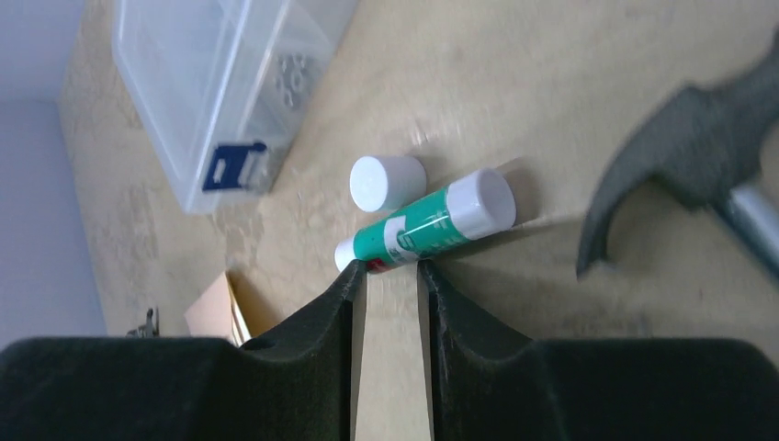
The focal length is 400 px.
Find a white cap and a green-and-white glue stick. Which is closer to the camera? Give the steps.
White cap: pixel (388, 178), depth ~ 13.6 cm
Green-and-white glue stick: pixel (466, 211), depth ~ 11.4 cm
Comparison: 11.4 < 13.6
Answer: green-and-white glue stick
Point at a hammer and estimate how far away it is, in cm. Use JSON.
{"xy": [691, 151], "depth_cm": 8.0}
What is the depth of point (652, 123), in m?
0.085
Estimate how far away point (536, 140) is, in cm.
11.8
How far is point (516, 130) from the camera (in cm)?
12.1
